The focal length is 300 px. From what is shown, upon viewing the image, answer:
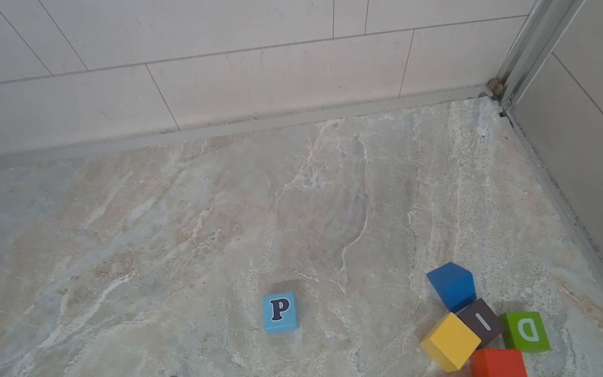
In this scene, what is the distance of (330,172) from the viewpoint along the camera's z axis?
35.8 cm

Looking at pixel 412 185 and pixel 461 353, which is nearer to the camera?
pixel 461 353

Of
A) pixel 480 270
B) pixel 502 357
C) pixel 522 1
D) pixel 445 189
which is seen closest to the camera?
pixel 502 357

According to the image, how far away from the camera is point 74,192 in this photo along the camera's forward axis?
36.9cm

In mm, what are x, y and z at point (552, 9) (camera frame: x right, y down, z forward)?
(290, -190, 347)

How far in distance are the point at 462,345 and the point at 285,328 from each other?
14.6 centimetres

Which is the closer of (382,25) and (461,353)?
(461,353)

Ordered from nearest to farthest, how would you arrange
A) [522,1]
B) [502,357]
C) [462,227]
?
[502,357] → [462,227] → [522,1]

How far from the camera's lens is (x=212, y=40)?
36.1 centimetres

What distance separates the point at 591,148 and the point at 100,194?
57.3cm

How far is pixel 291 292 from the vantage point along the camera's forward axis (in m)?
0.27

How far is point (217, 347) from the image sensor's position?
0.860ft

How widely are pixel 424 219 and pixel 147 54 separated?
0.35m

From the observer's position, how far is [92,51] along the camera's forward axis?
35.6 cm

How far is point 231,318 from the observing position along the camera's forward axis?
0.27 meters

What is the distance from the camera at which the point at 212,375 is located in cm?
24.9

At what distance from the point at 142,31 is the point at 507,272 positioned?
0.44 m

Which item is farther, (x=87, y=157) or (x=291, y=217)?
(x=87, y=157)

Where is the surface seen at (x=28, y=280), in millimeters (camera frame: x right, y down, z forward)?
(-275, 88, 312)

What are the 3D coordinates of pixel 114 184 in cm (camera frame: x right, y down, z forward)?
(-21.9, -0.2, 37.2)

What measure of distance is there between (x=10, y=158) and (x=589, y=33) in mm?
692

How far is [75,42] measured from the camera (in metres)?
0.35

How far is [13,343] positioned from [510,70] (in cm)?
64.5
